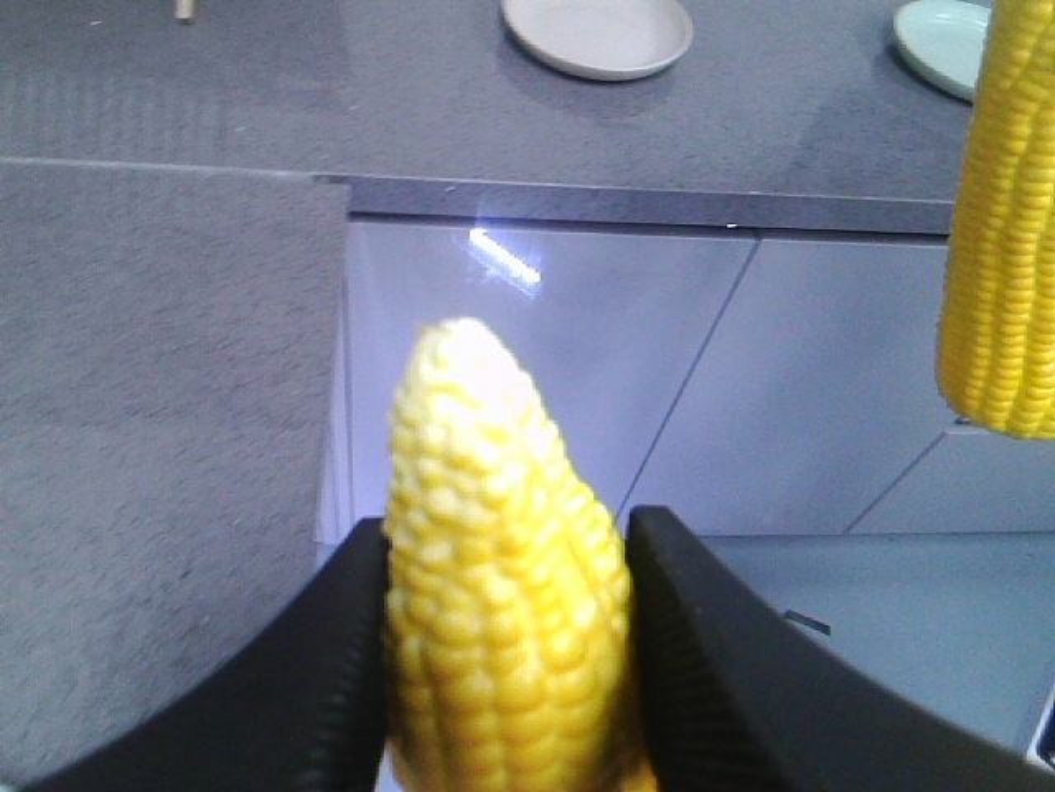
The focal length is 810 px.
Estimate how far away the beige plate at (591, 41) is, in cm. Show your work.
Real size ≈ 18.6 cm
Edge pixels: (516, 41), (691, 41)
Size in pixels = 691 - 516 = 175 px
Distance = focal length × real size / size in pixels = 810 × 18.6 / 175 = 86.1 cm
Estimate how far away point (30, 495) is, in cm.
50.4
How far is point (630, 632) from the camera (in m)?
0.104
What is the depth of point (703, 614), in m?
0.086
